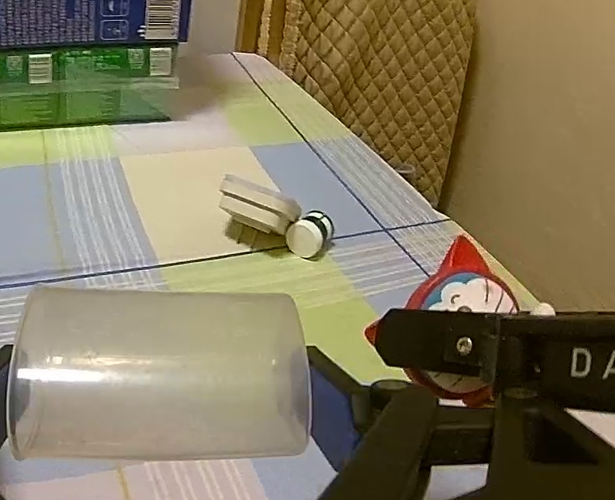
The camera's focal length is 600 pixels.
Question: How far from the camera would you say point column 454, row 132 is? A rough figure will do. Reply in plain English.
Answer: Seen from the camera, point column 454, row 132 lies at a depth of 44 inches.

Question: Say how far point column 268, row 497 is from point column 128, row 378. A rough figure will do. Reply in plain English.
Answer: Measured point to point, point column 268, row 497 and point column 128, row 378 are 9 inches apart.

Question: Compute the norm of the vector from point column 542, row 245 to point column 364, row 19. A rough figure will do. Reply in plain English.
Answer: The distance of point column 542, row 245 from point column 364, row 19 is about 21 inches.

Question: Point column 241, row 322 — depth? A rough figure will do. Reply in plain English.
Answer: Point column 241, row 322 appears at a camera distance of 6 inches.

Question: Which is nearest the camera out of point column 542, row 245 and point column 268, row 497? Reply in plain English.
Answer: From the camera's viewpoint, the closer of point column 542, row 245 and point column 268, row 497 is point column 268, row 497.

Question: camera to point column 128, row 378 distance pls
A rough figure will do. Reply in plain English.
Answer: The scene depth at point column 128, row 378 is 5 inches.

